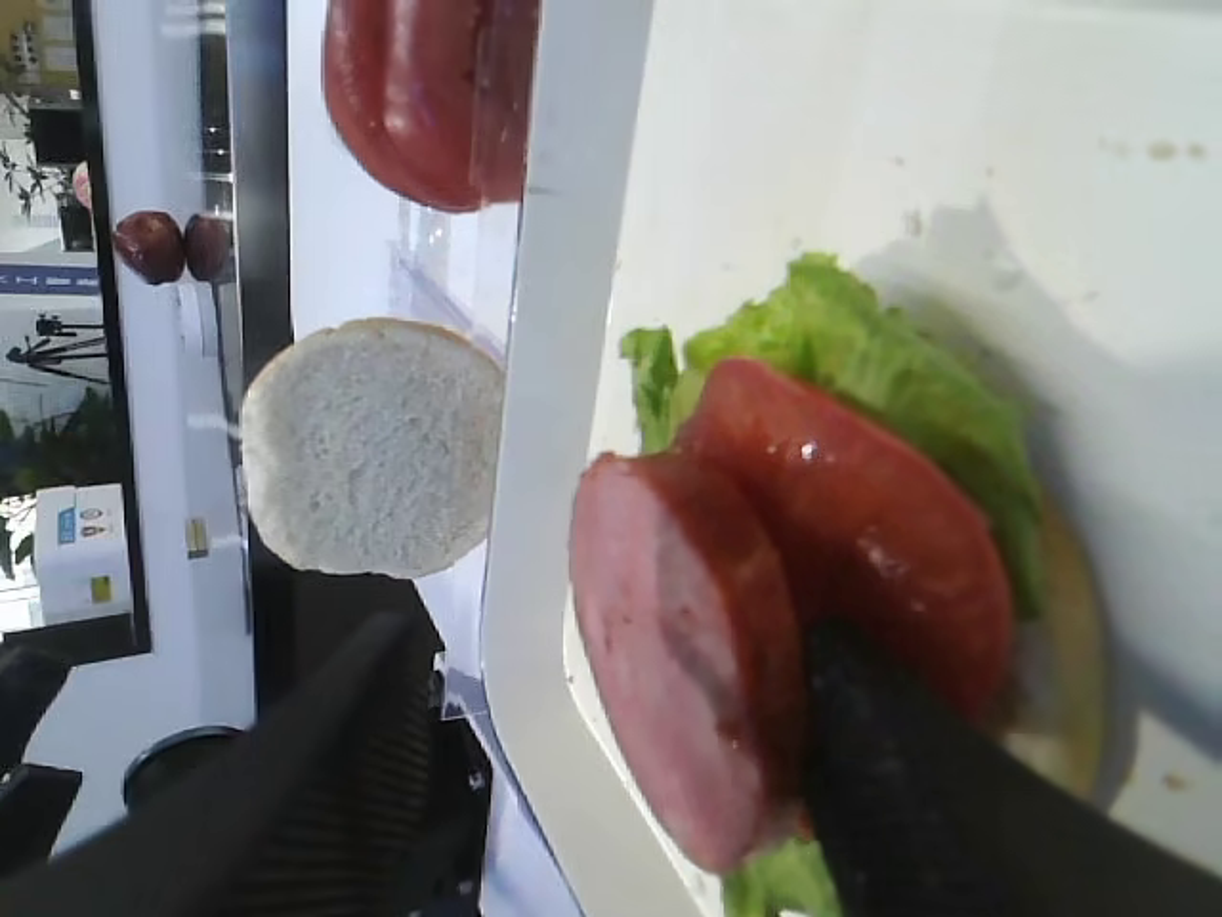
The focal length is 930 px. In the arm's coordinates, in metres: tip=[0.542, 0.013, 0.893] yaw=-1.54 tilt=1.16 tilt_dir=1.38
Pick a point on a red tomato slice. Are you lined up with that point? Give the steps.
Red tomato slice: pixel (869, 516)
Where the gripper would land, going straight down: (680, 674)
Error right in the picture ~ 0.008 m
Error up in the picture ~ 0.021 m
Picture right, in the arm's axes = (cos(yaw), sin(yaw)) = (cos(-1.54), sin(-1.54)) = (0.031, -1.000)
Picture up, in the arm's axes = (-sin(yaw), cos(yaw)) = (1.000, 0.031)
Move = error right * picture right + error up * picture up = 0.008 * (0.031, -1.000) + 0.021 * (1.000, 0.031) = (0.021, -0.007) m
New position = tip + move = (0.542, 0.013) + (0.021, -0.007) = (0.563, 0.006) m
Length of the move = sqrt(0.021**2 + (-0.007)**2) = 0.022 m
Lined up (within 0.02 m)? 0.022 >= 0.02, so no
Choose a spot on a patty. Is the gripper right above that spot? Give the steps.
Patty: pixel (686, 660)
Where the gripper would land, going straight down: (680, 674)
Error right in the picture ~ 0.001 m
Error up in the picture ~ 0.002 m
Picture right, in the arm's axes = (cos(yaw), sin(yaw)) = (cos(-1.54), sin(-1.54)) = (0.031, -1.000)
Picture up, in the arm's axes = (-sin(yaw), cos(yaw)) = (1.000, 0.031)
Move = error right * picture right + error up * picture up = 0.001 * (0.031, -1.000) + 0.002 * (1.000, 0.031) = (0.002, -0.001) m
New position = tip + move = (0.542, 0.013) + (0.002, -0.001) = (0.544, 0.012) m
Length of the move = sqrt(0.002**2 + (-0.001)**2) = 0.002 m
Lined up (within 0.02 m)? 0.002 < 0.02, so yes
